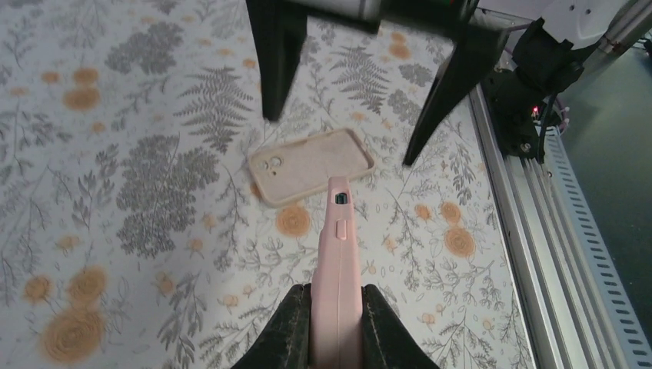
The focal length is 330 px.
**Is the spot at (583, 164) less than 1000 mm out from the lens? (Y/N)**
Y

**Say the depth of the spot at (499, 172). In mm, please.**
I'd estimate 477 mm.

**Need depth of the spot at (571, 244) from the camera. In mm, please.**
About 430 mm from the camera.

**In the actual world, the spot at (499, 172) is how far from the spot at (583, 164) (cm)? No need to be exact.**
That's roughly 16 cm.

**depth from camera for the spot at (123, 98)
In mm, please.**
I'd say 421 mm.

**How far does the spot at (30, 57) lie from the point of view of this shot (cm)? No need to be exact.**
Depth: 43 cm.

